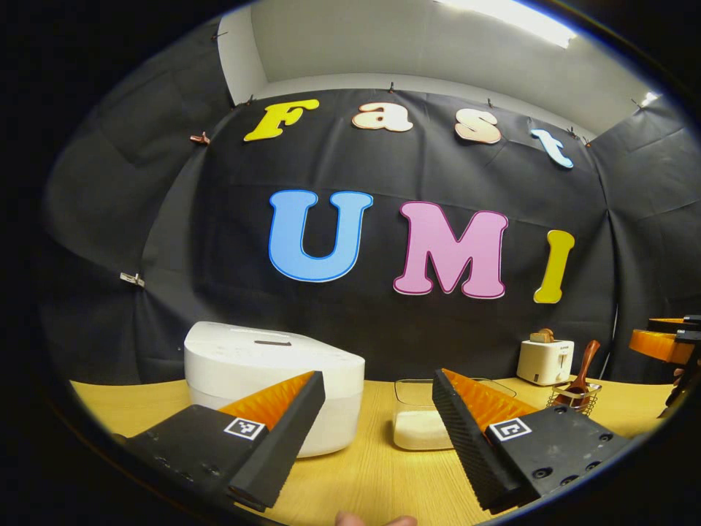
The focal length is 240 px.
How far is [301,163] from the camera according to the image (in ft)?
2.455

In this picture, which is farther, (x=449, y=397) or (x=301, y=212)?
(x=301, y=212)

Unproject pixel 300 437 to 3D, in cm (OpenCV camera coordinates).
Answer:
(-3.0, 10.0, 8.6)

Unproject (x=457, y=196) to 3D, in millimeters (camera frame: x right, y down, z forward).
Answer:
(330, -243, 651)

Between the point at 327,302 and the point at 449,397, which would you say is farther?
the point at 327,302

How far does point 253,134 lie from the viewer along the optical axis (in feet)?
2.719

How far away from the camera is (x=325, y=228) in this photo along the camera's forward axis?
0.696 m

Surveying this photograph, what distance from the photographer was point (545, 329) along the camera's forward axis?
0.548 m

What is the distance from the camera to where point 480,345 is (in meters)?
0.609

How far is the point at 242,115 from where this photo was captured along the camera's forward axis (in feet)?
2.872

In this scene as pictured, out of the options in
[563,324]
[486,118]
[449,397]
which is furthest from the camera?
[486,118]

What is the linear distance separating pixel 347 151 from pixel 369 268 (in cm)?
47.1

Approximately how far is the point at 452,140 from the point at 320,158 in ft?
1.579

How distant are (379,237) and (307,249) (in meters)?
0.217

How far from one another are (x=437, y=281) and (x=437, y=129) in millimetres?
641

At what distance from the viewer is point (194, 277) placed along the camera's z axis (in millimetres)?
736

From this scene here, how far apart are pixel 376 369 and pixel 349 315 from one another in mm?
211

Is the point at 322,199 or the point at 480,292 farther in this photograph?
the point at 322,199

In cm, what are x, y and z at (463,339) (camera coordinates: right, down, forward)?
(33.9, 26.7, 61.8)

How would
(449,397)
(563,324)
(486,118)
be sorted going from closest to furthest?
(449,397)
(563,324)
(486,118)

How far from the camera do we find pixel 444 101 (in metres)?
0.719

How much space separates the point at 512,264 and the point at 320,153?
77.2 cm

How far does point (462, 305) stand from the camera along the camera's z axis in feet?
2.046
